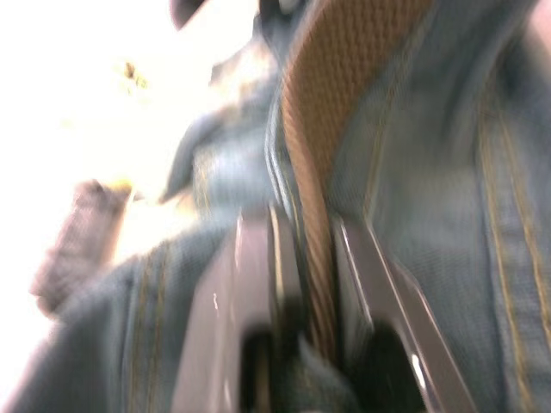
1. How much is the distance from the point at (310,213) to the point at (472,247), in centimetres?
4.9 centimetres
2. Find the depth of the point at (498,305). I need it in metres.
0.077 metres
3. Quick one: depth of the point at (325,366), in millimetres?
59 millimetres
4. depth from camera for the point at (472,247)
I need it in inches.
3.5 inches
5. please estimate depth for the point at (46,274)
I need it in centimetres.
36.3 centimetres
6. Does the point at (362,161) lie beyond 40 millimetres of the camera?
yes
